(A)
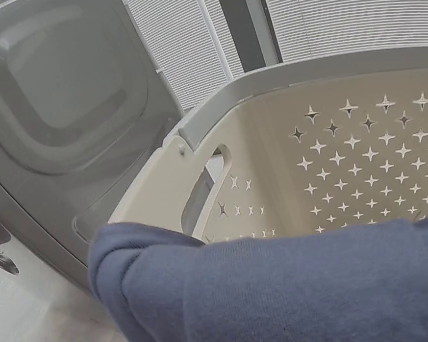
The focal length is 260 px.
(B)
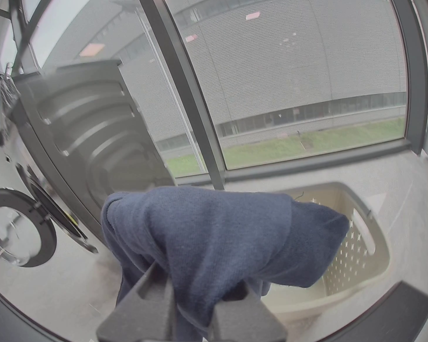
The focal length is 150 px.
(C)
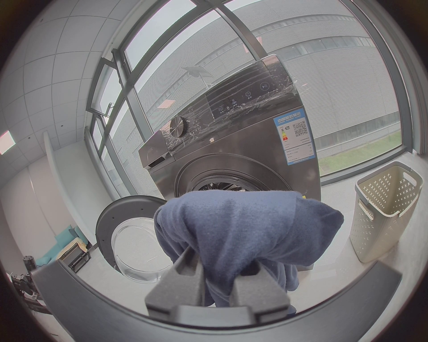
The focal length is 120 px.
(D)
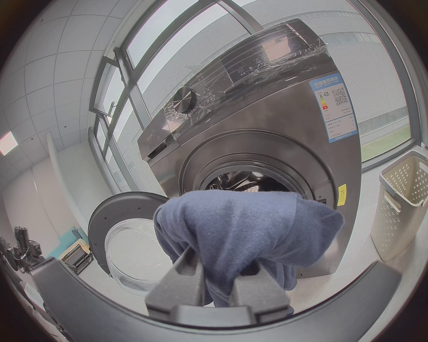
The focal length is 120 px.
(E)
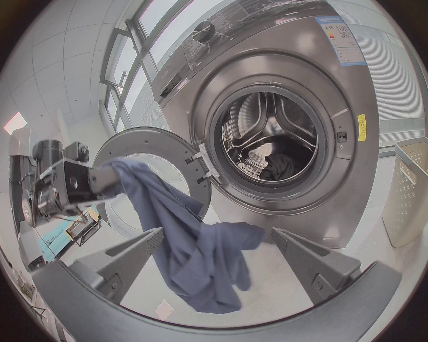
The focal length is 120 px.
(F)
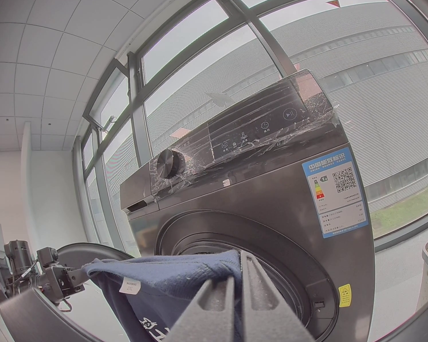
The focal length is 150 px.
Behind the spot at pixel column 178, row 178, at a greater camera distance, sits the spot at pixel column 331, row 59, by 37 cm.
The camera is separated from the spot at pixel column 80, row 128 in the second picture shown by 28 cm.
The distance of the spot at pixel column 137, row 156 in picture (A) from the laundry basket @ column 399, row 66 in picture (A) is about 40 cm.
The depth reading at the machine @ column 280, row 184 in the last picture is 19 cm.
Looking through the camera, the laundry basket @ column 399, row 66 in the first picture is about 21 cm away.
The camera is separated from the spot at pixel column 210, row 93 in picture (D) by 20 cm.
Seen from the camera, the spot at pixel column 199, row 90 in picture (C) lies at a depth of 98 cm.
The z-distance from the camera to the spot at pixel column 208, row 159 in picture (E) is 40 cm.
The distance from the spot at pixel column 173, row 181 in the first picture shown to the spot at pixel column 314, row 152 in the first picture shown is 18 cm.
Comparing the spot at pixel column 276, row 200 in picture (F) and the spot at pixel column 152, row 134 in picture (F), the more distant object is the spot at pixel column 152, row 134 in picture (F).
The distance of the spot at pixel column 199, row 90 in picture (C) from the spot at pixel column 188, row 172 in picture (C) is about 98 cm.
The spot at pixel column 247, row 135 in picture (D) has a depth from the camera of 22 cm.
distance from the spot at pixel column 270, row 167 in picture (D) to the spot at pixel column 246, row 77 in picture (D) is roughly 17 cm
